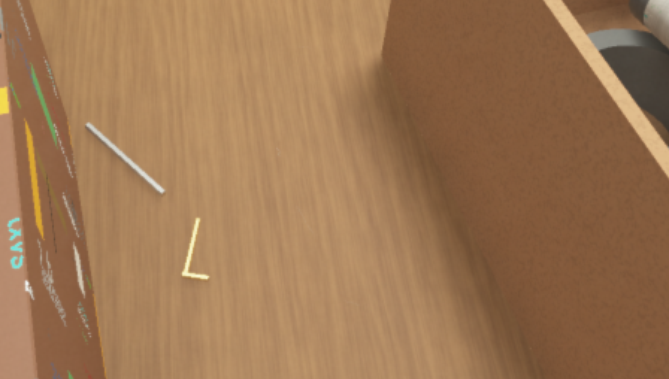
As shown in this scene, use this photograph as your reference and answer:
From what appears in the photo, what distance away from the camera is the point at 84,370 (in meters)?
0.34

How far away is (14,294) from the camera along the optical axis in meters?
0.24

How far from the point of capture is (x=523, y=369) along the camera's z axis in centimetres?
44.4

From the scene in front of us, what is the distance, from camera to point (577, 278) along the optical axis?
38.7 centimetres

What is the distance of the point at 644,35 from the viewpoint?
20.29 inches

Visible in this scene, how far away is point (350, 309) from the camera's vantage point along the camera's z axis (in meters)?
0.46

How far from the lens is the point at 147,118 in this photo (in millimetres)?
518

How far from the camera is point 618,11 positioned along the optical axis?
0.59 meters
